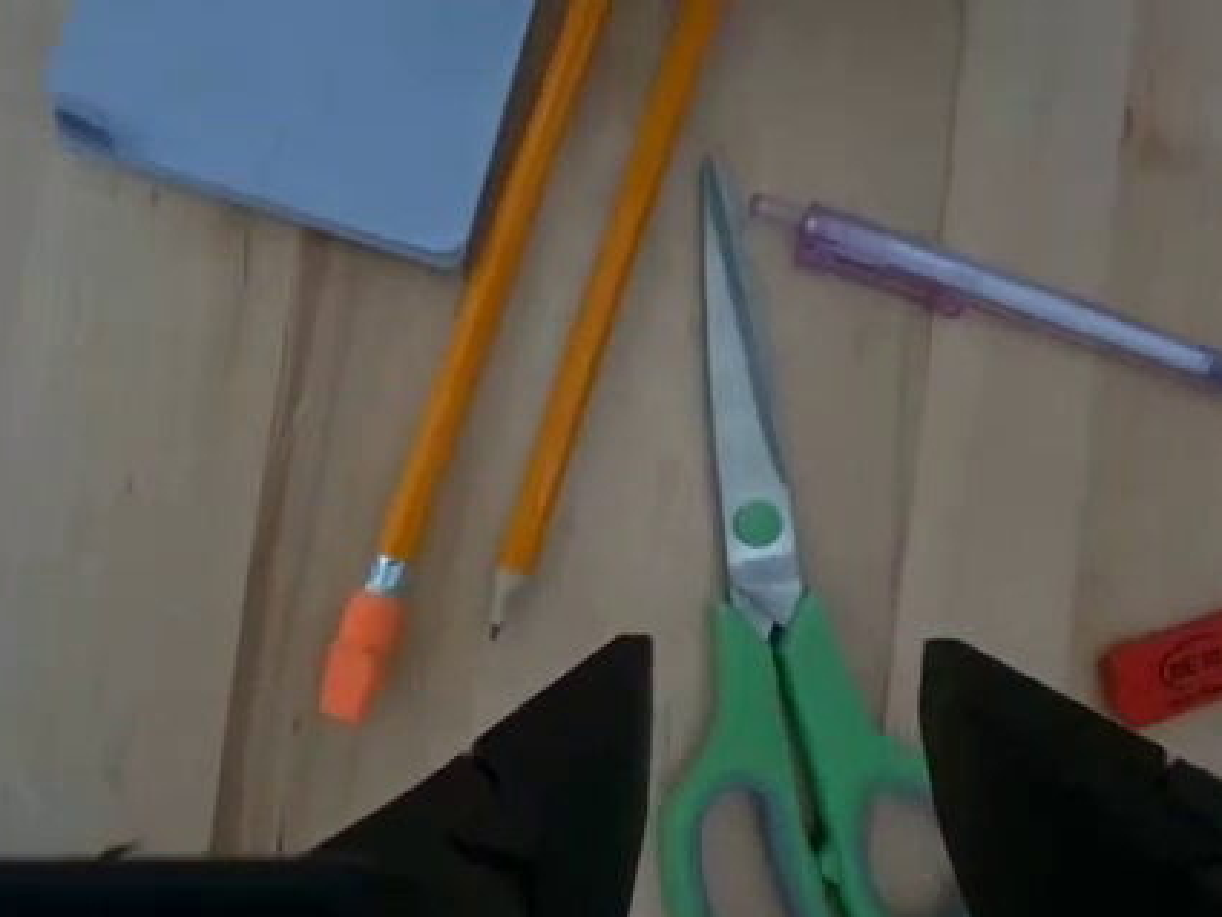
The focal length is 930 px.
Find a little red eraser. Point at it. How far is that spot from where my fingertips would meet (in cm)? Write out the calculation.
Where the fingertips would meet: pixel (799, 690), depth ≈ 11.0 cm
Little red eraser: pixel (1188, 665), depth ≈ 23.3 cm
Forward = object depth - fingertip depth = 23.3 - 11.0 = 12.3 cm
Right of the fingertips ≈ 10.9 cm
Down from the fingertips ≈ 1.6 cm
Total distance = √(forward² + right² + down²) = √(12.3² + 10.9² + 1.6²) = 16.5 cm
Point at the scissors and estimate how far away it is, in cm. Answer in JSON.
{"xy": [786, 702], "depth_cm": 20.8}
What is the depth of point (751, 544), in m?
0.207
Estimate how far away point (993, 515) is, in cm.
22.5
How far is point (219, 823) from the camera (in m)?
0.181
